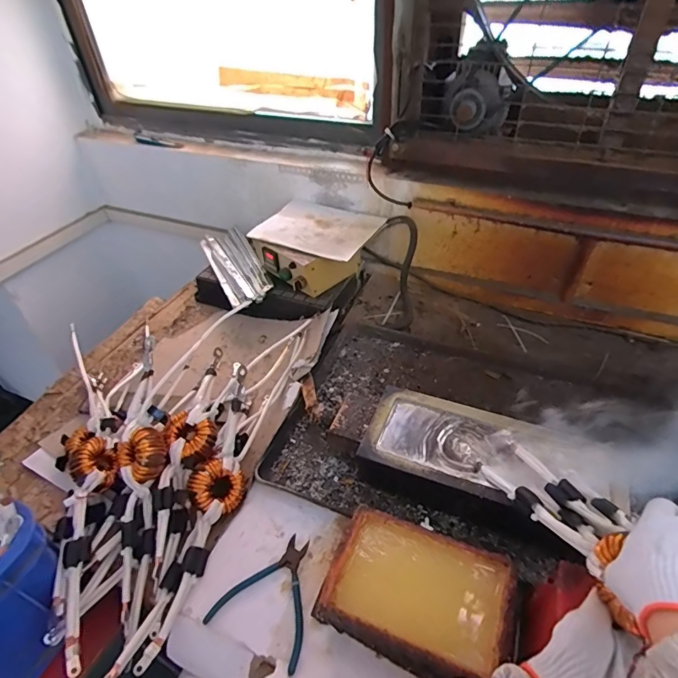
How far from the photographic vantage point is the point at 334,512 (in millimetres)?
610

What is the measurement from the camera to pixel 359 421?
2.142ft

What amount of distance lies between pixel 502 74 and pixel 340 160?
382 millimetres

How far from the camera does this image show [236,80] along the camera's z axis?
104.4 cm

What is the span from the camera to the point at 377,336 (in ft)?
2.947

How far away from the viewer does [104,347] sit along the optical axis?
912 millimetres

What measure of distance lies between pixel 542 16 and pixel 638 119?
29.1cm

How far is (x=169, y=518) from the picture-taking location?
1.938 feet

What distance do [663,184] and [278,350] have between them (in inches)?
29.85

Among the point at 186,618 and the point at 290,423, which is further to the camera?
the point at 290,423

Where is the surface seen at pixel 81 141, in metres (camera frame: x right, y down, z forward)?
(-0.717, -0.548, 1.235)

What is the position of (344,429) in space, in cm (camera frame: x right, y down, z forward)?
(0.8, 13.7, 64.3)

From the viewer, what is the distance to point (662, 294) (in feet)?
2.768

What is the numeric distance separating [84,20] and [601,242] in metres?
1.353

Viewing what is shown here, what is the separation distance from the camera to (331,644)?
493 mm

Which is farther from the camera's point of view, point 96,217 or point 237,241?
point 96,217

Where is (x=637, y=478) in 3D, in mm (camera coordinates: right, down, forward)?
(368, 173, 518)

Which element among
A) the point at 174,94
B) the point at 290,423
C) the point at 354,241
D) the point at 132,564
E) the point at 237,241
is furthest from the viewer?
the point at 174,94

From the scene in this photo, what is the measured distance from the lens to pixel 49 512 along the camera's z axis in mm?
662

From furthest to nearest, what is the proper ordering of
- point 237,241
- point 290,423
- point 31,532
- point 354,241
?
1. point 237,241
2. point 354,241
3. point 290,423
4. point 31,532

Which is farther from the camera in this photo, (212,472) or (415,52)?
(415,52)

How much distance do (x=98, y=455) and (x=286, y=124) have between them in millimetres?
843

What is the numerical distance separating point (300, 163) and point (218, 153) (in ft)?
0.736
